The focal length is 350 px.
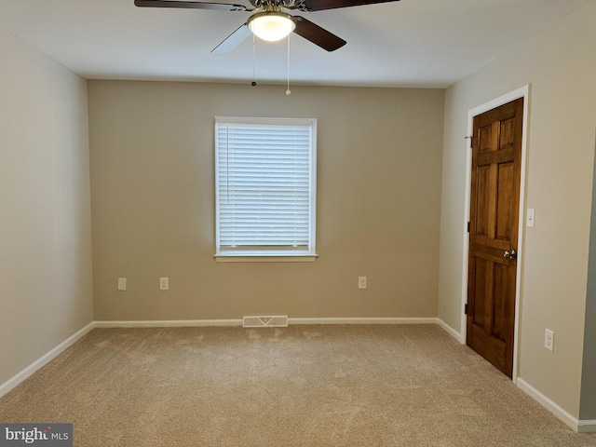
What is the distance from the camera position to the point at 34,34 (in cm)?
253

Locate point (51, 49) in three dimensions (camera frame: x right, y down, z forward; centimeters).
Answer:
(-195, -138, 280)

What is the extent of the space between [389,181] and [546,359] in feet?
6.89

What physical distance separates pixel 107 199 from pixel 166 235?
2.26 ft

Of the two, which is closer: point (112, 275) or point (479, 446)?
point (479, 446)

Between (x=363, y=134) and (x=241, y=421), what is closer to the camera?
(x=241, y=421)

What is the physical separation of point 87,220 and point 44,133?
98cm

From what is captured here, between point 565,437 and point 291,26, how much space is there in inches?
108

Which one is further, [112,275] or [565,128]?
[112,275]

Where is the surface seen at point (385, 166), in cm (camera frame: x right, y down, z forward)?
(93, -61, 378)

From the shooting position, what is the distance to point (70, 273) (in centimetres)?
327

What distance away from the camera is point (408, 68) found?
124 inches

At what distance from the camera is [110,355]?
3.04m

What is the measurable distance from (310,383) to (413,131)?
2709 millimetres

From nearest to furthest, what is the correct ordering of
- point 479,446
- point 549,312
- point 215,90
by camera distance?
point 479,446 → point 549,312 → point 215,90

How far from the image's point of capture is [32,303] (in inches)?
107

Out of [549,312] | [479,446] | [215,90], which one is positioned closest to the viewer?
[479,446]

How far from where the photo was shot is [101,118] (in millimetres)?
3564

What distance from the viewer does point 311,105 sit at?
371cm

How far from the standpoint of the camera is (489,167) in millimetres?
2971

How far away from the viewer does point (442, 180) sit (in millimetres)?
3811

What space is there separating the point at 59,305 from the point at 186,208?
55.6 inches

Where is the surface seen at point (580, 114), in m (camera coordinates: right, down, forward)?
(1.67, -0.65, 2.08)
